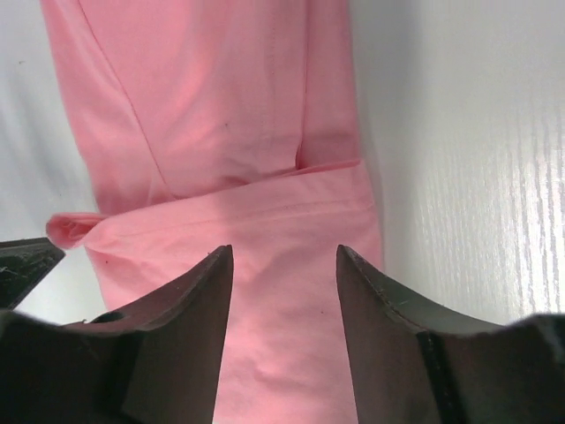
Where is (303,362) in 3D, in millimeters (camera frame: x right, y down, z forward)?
(14, 105, 236)

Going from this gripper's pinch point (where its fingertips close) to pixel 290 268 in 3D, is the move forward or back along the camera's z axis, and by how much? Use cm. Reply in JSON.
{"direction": "forward", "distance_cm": 7.4}

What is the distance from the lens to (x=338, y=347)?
221mm

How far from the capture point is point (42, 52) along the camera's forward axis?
0.285 m

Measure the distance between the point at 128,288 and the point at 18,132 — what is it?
0.624 ft

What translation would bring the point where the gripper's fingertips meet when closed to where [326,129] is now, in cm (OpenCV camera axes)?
(2.6, -6.2, 4.8)

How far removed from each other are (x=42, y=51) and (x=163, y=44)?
0.429 ft

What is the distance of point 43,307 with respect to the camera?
37.7 centimetres

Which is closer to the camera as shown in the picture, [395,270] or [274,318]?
[395,270]

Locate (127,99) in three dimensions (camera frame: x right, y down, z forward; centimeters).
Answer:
(-11.5, -8.1, 25.5)

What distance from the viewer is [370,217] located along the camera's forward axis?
7.73 inches

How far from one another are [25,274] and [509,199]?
11.44 inches

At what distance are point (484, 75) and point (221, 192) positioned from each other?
0.156 m

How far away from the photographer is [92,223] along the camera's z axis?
0.253 meters

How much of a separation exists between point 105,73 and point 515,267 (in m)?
0.295

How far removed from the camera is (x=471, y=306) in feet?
0.605

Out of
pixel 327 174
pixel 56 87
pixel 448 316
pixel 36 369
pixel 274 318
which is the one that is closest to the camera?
pixel 36 369

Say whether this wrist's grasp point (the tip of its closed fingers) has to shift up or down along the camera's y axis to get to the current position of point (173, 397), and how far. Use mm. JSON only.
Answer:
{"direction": "down", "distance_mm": 24}

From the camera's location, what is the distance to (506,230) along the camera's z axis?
0.170 meters

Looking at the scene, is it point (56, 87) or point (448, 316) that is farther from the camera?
point (56, 87)

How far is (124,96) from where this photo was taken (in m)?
0.256

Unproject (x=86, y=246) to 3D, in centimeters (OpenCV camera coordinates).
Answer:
(-15.3, 3.0, 26.8)

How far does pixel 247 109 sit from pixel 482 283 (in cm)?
16.6

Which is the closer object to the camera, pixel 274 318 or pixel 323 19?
pixel 323 19

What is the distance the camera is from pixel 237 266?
0.238 meters

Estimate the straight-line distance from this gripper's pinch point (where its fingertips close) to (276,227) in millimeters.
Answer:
69

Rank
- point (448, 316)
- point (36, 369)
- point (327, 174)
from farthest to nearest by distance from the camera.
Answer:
point (327, 174) → point (448, 316) → point (36, 369)
